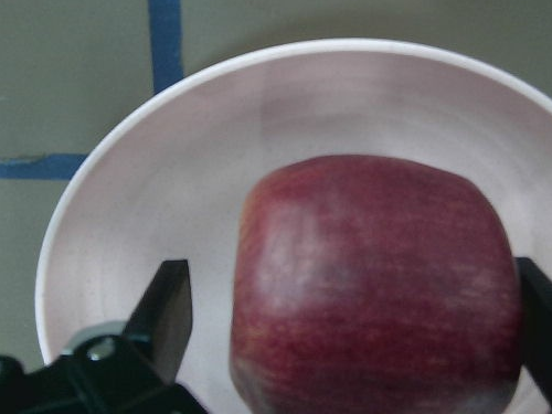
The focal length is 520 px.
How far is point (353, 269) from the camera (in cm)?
10.6
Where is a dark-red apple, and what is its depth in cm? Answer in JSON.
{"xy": [378, 298], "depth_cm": 10.4}
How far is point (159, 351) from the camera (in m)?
0.115
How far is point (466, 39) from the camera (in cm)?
16.1
